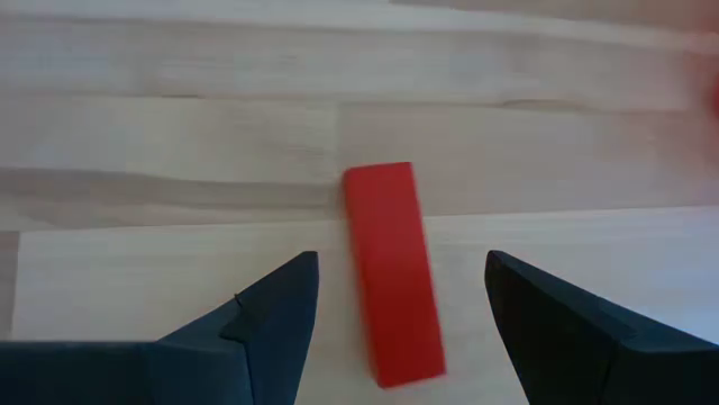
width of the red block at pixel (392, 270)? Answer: roughly 2.7 centimeters
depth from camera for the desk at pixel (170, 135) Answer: Somewhere near 12.5 centimeters.
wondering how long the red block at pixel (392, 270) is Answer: close to 7.8 centimeters
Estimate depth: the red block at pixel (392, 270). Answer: It's roughly 13.0 centimeters from the lens.
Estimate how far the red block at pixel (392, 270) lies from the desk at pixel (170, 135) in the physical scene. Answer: Close to 9.1 centimeters.
